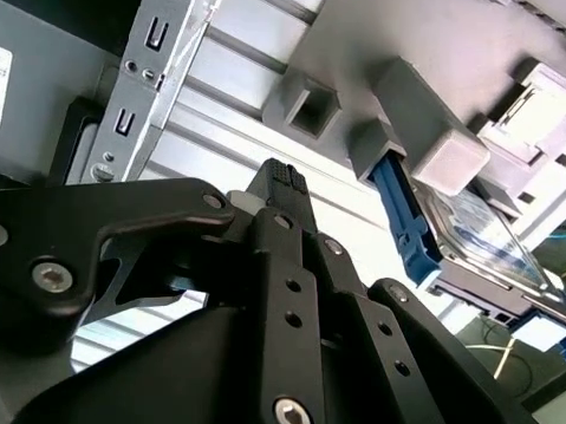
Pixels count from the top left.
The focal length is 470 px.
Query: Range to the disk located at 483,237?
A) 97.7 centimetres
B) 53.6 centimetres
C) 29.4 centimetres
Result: C)
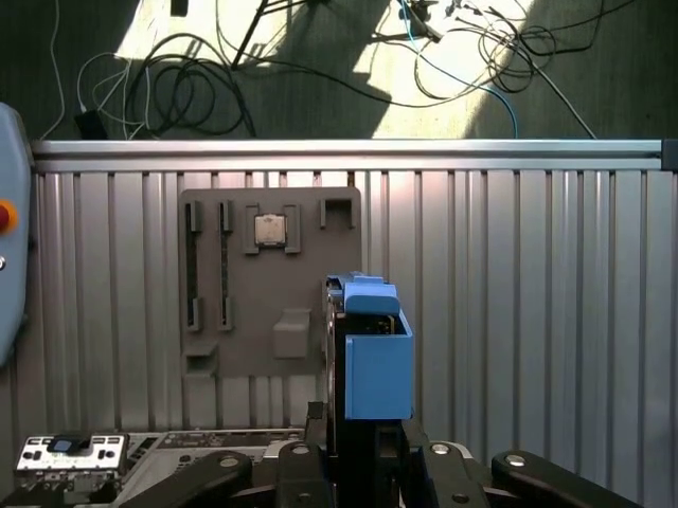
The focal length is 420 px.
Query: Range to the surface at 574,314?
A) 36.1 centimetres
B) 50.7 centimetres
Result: B)
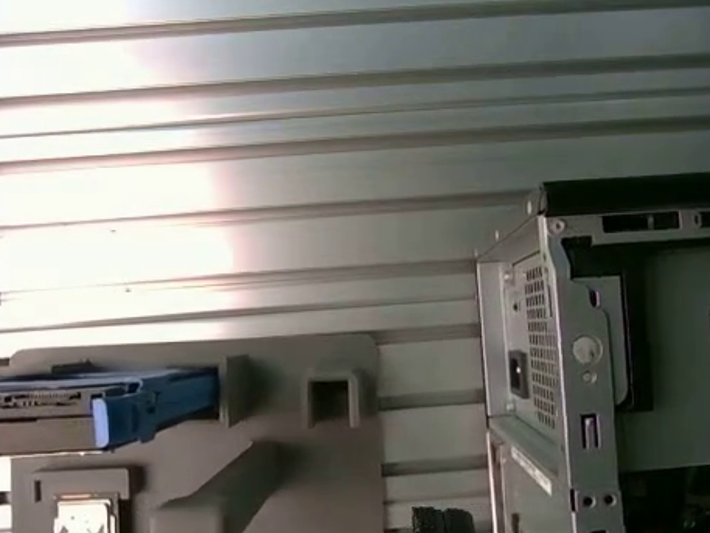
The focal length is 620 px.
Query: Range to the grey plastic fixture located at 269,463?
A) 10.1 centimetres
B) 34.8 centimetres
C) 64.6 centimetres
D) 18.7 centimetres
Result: B)
